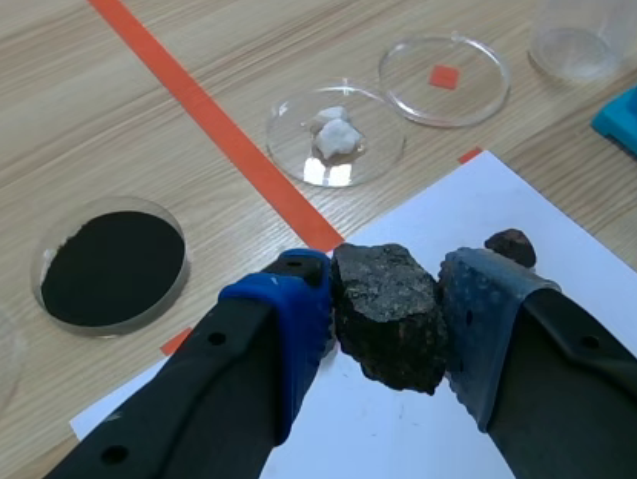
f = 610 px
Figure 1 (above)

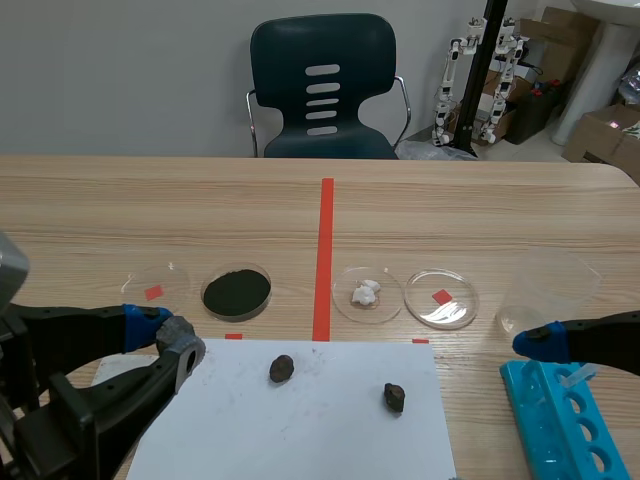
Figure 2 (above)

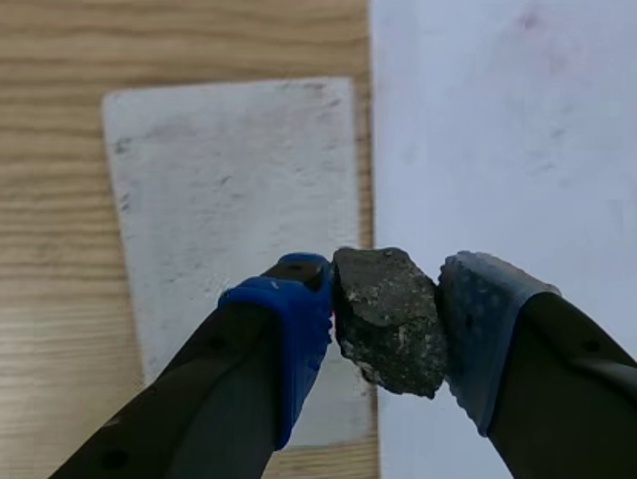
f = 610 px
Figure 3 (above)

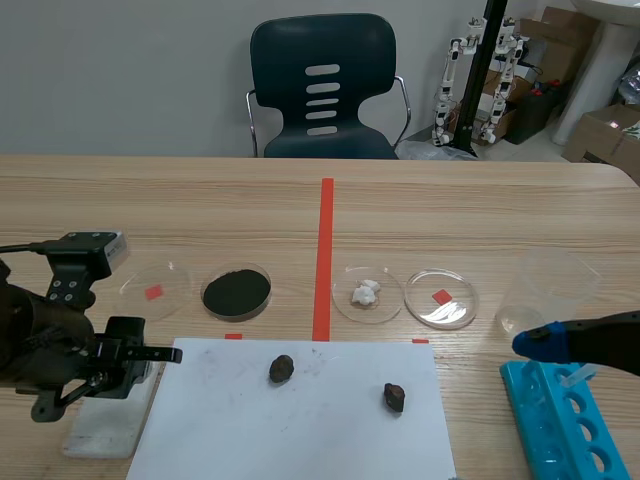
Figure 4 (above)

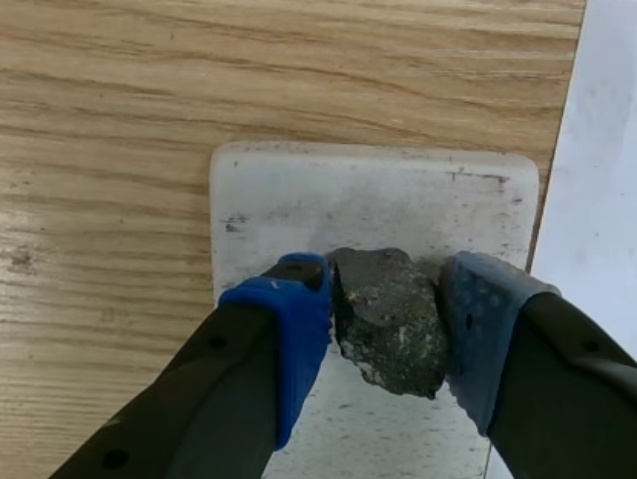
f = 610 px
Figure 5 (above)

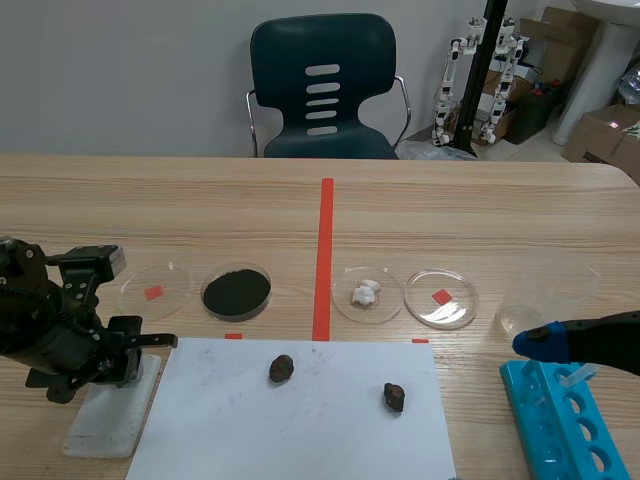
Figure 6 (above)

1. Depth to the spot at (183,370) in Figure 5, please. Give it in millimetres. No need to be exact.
92 millimeters
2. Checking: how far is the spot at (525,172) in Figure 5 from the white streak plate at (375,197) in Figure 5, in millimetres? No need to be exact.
28 millimeters
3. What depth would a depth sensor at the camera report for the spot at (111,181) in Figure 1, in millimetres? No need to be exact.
387 millimeters
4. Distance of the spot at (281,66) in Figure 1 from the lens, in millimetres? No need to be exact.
445 millimeters
